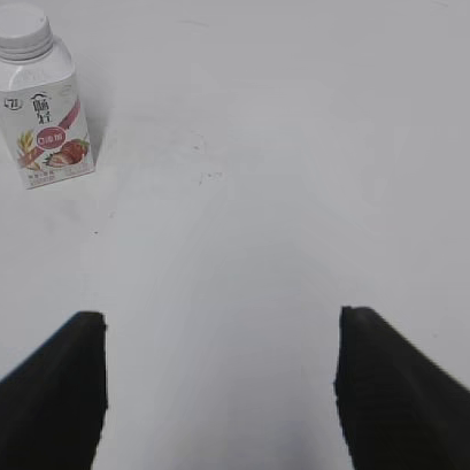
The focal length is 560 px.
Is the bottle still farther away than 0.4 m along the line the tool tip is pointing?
No
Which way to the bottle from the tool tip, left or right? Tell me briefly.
Confirmed: left.
